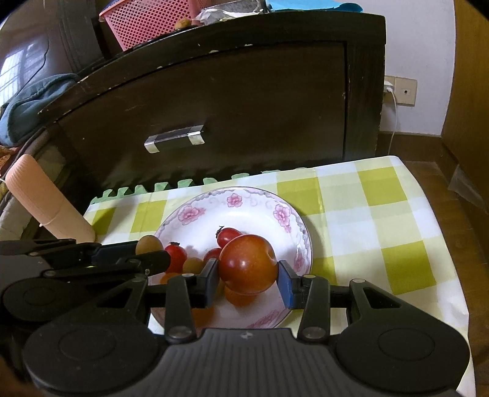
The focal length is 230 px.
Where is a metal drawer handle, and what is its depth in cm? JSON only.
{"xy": [185, 137], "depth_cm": 28.1}
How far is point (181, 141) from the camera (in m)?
0.286
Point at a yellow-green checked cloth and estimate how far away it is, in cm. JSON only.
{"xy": [369, 218], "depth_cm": 24.3}
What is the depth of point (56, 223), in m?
0.249
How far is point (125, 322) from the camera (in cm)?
5.6
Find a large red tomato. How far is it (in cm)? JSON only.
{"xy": [248, 269], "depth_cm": 12.9}
